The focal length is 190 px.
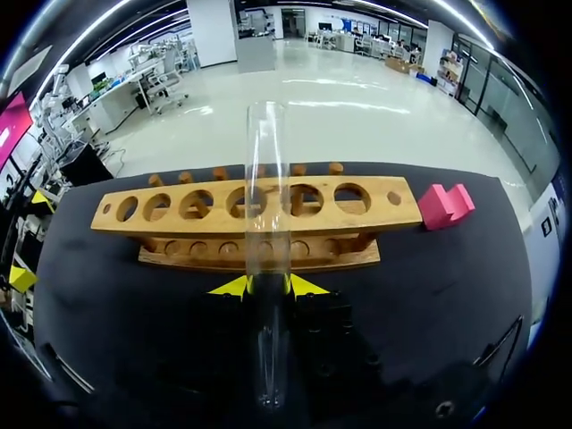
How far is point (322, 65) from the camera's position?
9.661 ft

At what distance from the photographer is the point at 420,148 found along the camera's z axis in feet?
4.902

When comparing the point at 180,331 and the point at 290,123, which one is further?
the point at 290,123

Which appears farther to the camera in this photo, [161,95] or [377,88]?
[377,88]

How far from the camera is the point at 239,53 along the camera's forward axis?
2460 millimetres

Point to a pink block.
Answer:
[444,204]

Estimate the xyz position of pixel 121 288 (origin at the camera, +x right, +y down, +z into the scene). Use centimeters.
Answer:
(-17.1, 9.0, 14.4)

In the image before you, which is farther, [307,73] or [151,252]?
[307,73]

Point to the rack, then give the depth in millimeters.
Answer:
(260, 210), 90 millimeters

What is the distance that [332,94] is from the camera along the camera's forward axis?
6.946 feet

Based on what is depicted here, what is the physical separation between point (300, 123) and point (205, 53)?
3747 mm

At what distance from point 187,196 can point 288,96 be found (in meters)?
2.397

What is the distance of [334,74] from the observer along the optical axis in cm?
263.1

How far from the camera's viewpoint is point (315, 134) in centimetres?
158.2

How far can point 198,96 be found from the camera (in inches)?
91.13

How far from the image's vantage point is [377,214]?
0.092 meters

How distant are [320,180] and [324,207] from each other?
18 mm

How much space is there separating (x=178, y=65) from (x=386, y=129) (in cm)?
476.2

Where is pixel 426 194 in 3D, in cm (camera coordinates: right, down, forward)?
(17.9, -1.6, 16.9)
